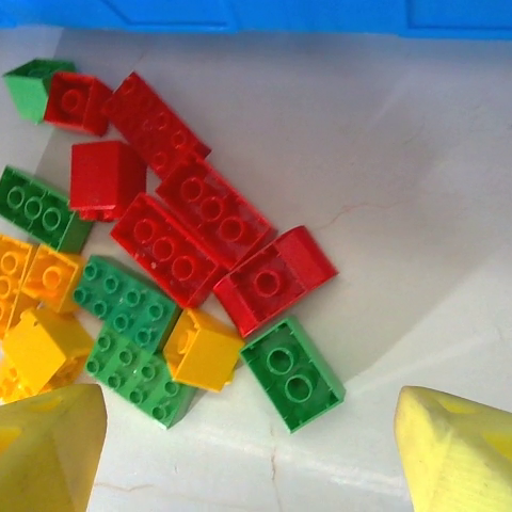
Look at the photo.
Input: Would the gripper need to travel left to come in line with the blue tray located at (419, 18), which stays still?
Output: No
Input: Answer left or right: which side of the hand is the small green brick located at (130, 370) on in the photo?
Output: Left
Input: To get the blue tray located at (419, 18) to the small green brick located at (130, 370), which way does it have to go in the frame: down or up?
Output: Down
